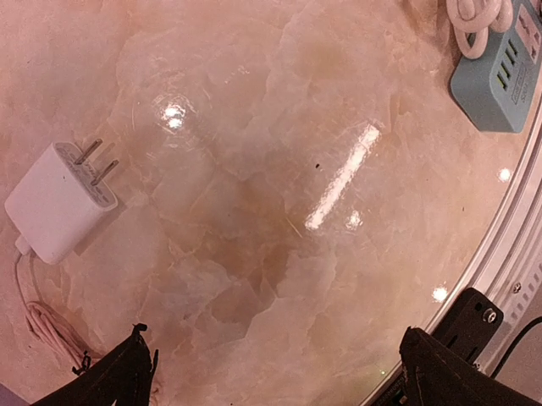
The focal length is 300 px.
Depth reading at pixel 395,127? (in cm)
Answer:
approx. 15.4 centimeters
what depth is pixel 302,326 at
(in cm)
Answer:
approx. 16.6 centimeters
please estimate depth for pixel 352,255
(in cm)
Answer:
approx. 16.3 centimeters
